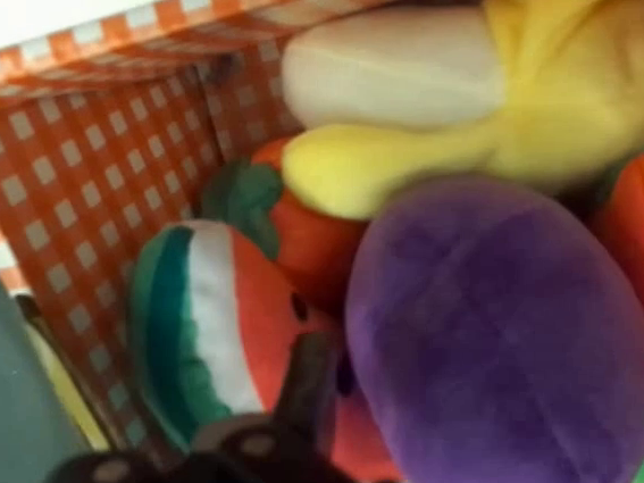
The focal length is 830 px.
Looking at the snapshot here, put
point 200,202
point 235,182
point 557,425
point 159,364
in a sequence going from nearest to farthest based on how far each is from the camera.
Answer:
point 557,425
point 159,364
point 235,182
point 200,202

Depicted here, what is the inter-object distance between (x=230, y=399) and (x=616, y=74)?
123mm

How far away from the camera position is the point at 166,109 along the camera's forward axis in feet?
0.825

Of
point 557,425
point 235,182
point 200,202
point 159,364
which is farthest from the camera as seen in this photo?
point 200,202

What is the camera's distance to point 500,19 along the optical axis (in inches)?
8.02

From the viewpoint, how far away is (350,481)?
0.104m

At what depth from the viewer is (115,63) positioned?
0.592 ft

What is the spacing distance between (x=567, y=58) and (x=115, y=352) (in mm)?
133

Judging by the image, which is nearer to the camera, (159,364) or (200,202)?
(159,364)

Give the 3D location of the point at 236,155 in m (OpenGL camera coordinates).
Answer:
(-0.027, 0.028, -0.274)

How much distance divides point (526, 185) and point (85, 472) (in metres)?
0.139

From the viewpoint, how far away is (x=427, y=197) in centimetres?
20.2

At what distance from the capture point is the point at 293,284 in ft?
0.713

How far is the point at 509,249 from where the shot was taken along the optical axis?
189 millimetres

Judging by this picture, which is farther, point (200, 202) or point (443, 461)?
point (200, 202)

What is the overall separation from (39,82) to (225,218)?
0.063 metres

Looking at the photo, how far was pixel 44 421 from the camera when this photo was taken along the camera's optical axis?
0.314m

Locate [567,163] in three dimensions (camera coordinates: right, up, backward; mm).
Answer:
(64, 20, -213)

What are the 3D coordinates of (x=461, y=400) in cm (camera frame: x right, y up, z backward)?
(3.1, -3.5, -18.3)

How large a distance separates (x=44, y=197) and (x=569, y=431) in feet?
0.426

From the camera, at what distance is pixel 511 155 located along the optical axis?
0.212 m

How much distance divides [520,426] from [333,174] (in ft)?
0.257

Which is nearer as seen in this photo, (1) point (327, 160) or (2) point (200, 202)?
(1) point (327, 160)
